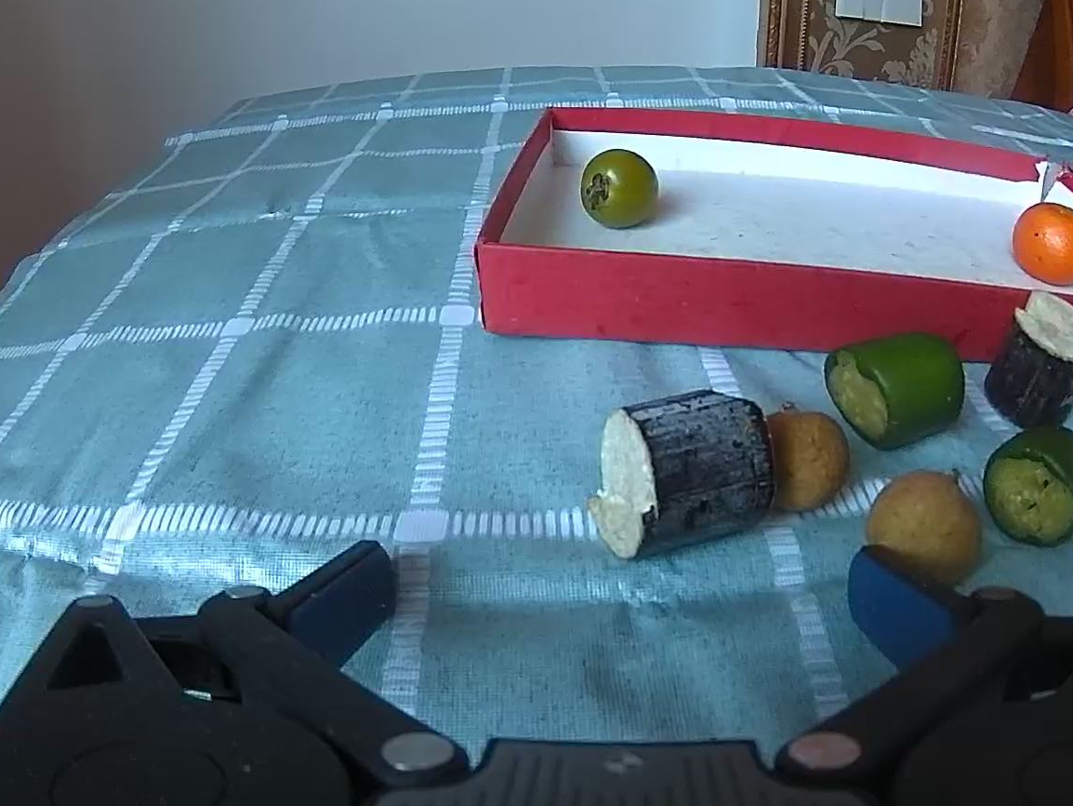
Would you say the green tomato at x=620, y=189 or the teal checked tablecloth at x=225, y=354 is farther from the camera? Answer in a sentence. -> My answer is the green tomato.
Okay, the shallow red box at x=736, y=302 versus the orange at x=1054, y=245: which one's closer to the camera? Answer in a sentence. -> The shallow red box is nearer.
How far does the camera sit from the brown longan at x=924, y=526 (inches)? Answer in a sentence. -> It's 5.6 in away.
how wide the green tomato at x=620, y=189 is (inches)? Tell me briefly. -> 1.4 in, roughly.
